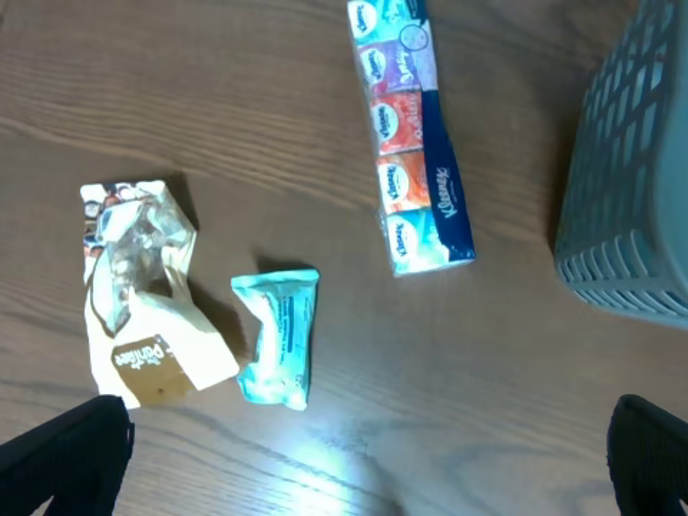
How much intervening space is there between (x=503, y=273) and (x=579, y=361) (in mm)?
108

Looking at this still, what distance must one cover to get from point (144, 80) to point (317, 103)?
19.5 centimetres

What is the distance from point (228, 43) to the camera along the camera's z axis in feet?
1.67

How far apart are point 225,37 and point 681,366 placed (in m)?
0.57

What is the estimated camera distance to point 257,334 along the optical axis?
1.516 feet

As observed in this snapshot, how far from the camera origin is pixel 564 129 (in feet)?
1.52

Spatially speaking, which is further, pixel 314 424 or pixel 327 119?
pixel 327 119

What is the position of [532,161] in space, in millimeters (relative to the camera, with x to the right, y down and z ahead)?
(189, -97, 463)

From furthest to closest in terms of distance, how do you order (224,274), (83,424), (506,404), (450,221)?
(224,274)
(506,404)
(450,221)
(83,424)

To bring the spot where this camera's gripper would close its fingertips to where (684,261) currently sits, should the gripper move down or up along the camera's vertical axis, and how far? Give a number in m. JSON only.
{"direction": "up", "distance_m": 0.032}

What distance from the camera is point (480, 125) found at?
1.550 ft

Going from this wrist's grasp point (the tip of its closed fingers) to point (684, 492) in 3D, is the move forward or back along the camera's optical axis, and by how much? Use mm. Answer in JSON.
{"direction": "back", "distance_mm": 24}

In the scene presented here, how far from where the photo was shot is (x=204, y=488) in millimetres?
448

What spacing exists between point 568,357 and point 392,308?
0.17 meters

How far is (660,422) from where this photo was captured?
78 millimetres

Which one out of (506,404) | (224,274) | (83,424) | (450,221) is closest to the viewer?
(83,424)

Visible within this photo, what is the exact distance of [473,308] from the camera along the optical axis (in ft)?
1.47

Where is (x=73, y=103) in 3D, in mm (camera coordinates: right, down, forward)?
(-299, -171, 514)

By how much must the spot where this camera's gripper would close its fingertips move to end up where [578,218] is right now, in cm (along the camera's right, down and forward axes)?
(18.5, -6.5, 26.8)

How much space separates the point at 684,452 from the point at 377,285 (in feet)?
1.27

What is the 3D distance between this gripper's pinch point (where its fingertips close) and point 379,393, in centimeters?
36.4

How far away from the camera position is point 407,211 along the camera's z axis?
408 millimetres

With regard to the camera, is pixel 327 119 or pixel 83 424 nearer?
pixel 83 424

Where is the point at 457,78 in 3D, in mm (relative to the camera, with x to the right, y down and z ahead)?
(118, -187, 481)

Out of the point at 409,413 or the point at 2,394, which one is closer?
the point at 409,413

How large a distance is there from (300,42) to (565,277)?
1.187 feet

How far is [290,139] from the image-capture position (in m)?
0.49
